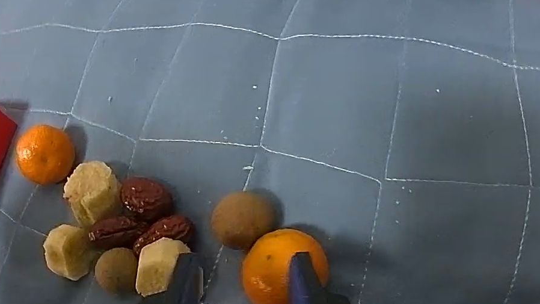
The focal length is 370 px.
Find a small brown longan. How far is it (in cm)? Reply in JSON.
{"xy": [242, 217], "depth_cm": 14.8}
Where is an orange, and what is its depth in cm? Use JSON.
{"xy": [266, 263], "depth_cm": 13.2}
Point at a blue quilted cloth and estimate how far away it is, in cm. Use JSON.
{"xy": [526, 189], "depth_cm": 12.5}
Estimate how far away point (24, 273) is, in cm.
18.1
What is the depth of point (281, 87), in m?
0.181
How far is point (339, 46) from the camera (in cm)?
18.0
